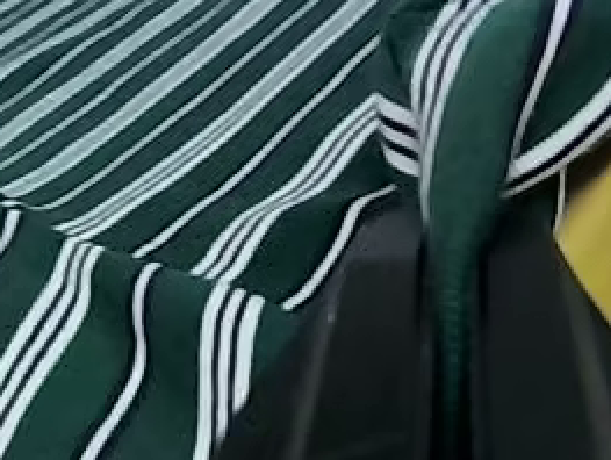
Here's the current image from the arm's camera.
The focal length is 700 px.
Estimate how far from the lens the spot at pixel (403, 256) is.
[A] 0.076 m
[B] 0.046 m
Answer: A
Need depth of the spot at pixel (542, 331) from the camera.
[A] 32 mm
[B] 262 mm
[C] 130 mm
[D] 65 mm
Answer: D
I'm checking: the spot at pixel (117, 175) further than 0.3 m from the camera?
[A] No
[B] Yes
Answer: A
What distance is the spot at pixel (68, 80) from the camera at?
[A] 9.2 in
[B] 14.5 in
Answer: A
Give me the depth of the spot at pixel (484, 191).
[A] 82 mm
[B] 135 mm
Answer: A
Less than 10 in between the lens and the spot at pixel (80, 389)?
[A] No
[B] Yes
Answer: B
